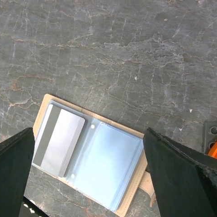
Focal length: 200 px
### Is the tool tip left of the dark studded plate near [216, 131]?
Yes.

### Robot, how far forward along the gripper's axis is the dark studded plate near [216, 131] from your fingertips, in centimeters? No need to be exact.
About 3 centimeters.

